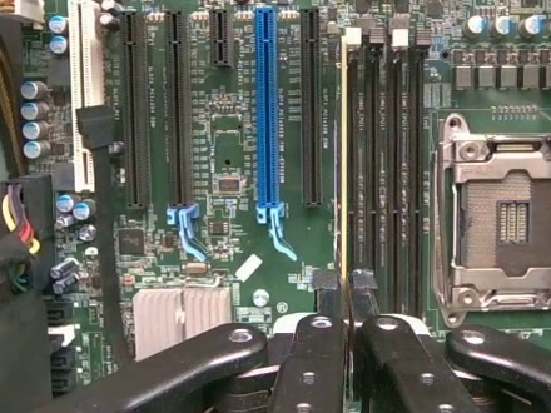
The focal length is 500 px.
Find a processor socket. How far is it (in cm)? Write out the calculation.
Position in the image: (512, 209)
Edges: (512, 134), (512, 309)
Span in the image = 309 − 134 = 175 px
Physical span ≈ 8.4 cm
Distance = focal length × physical span ÷ span in the image = 500 × 8.4 ÷ 175 = 24.0 cm
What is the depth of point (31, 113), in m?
0.22
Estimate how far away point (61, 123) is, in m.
0.23
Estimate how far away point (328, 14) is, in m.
0.23
